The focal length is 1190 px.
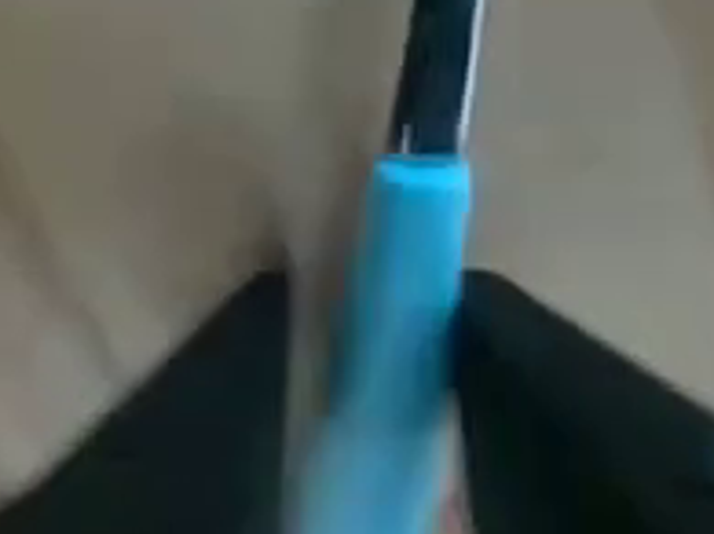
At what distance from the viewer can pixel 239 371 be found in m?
0.083

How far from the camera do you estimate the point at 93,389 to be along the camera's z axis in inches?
4.04

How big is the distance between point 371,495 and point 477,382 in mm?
14

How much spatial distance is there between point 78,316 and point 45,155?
0.049ft

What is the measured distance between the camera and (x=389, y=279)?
9.6 centimetres

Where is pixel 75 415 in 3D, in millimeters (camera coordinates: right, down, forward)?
(-24, 13, 104)

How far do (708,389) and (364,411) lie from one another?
0.039m

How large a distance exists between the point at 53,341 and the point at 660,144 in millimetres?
54

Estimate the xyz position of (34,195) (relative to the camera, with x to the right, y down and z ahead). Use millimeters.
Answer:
(-25, -6, 92)

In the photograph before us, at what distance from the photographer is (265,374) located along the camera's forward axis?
84 mm

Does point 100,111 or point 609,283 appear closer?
point 100,111

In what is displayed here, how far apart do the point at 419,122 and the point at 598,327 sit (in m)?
0.031

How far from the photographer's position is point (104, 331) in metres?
0.099

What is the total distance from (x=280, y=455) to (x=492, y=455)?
20mm

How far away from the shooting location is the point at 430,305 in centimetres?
9.7

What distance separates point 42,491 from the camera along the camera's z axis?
6.6 cm

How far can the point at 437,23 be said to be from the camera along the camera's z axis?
0.088m

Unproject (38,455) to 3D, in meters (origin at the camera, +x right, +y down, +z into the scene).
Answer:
(-0.028, 0.016, 0.105)

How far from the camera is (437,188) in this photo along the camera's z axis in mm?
94
